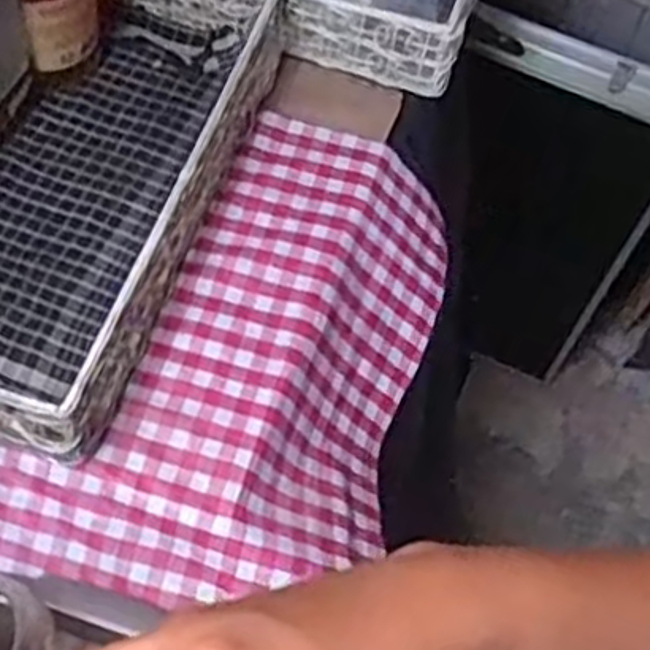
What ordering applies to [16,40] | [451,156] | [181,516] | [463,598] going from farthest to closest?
[451,156], [16,40], [181,516], [463,598]

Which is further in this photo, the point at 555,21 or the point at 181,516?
the point at 555,21

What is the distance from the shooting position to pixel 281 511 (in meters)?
0.719

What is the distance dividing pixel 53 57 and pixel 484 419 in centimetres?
89.5

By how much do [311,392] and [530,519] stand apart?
0.780 meters

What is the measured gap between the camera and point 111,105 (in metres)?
0.857

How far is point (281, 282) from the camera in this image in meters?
0.779

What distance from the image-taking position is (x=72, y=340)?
741 millimetres

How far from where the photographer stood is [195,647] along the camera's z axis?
298 mm

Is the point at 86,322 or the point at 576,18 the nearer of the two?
the point at 86,322

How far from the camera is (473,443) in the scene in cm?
145.1

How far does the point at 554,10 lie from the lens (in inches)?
44.39

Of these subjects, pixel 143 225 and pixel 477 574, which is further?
pixel 143 225

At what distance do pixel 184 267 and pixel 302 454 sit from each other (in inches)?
6.40

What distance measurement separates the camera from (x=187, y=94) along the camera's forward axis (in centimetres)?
87.4

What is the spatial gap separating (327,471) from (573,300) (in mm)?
771

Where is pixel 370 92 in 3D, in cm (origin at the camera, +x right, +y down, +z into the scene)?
(3.8, -19.5, 88.2)

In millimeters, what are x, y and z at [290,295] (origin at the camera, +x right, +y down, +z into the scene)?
(-25, -22, 777)

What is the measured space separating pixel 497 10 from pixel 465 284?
1.459 feet

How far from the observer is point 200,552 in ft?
2.282

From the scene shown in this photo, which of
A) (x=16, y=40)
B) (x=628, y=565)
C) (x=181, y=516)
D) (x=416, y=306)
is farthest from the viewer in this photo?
(x=416, y=306)

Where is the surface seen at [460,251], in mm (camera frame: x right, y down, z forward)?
(179, -98, 1407)

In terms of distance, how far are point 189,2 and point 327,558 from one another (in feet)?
1.510
